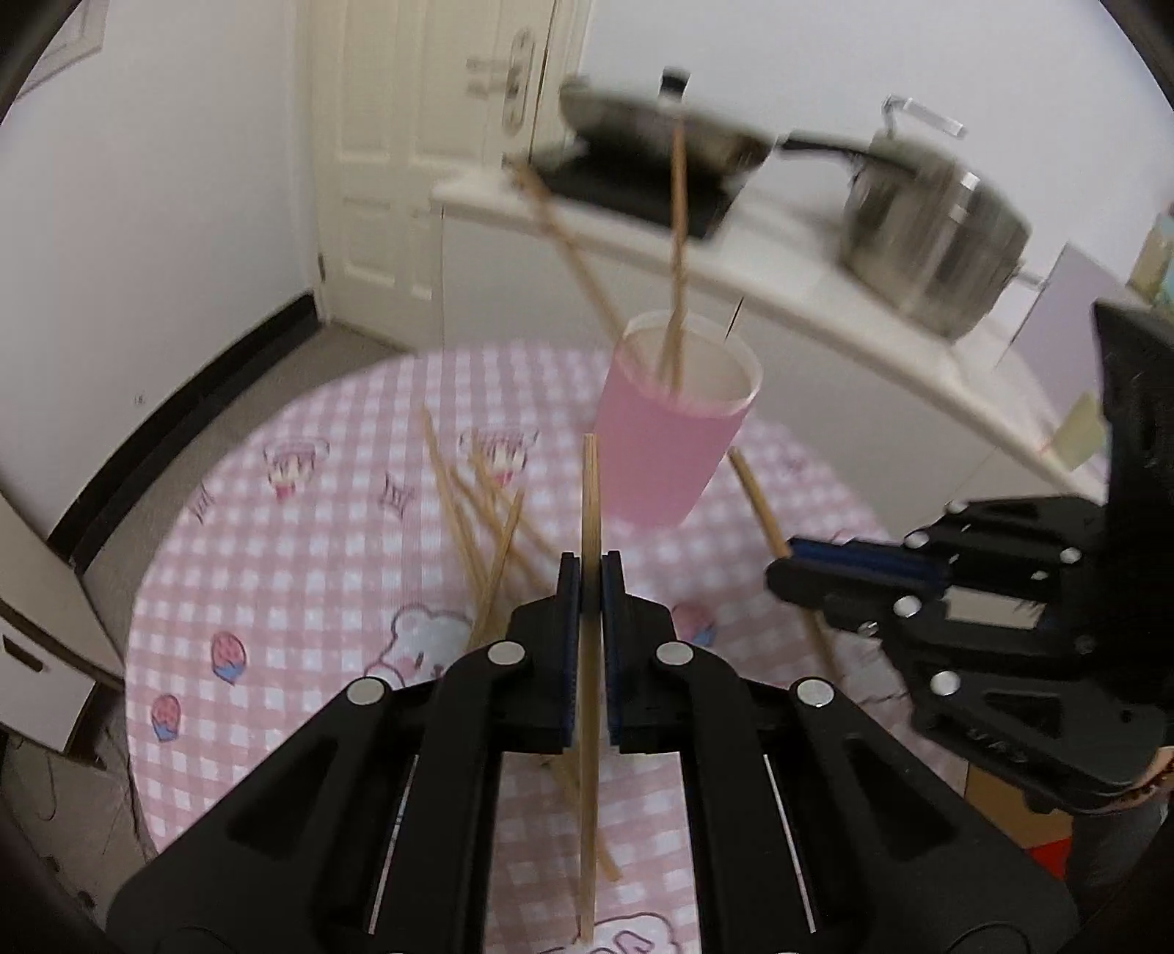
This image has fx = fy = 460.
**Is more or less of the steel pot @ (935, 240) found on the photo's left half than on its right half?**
Less.

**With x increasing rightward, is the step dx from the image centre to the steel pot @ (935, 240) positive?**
Yes.

